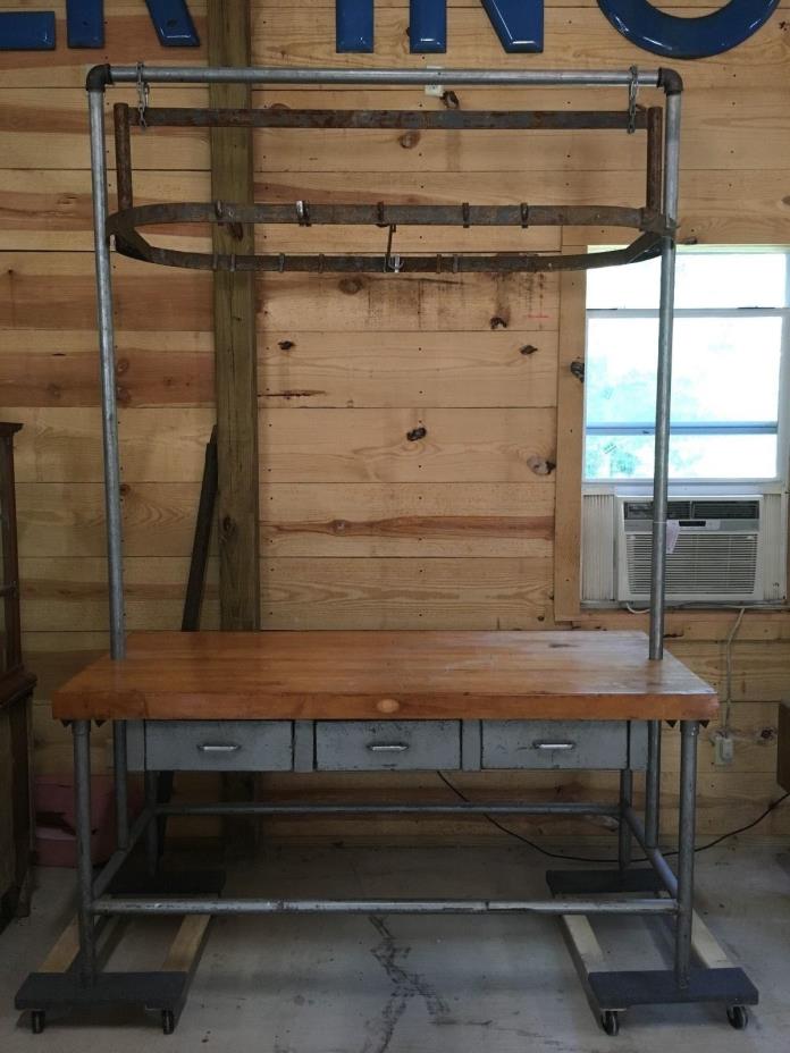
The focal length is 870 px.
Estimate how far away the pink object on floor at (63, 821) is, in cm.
267.2
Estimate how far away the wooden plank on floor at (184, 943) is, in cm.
218.6
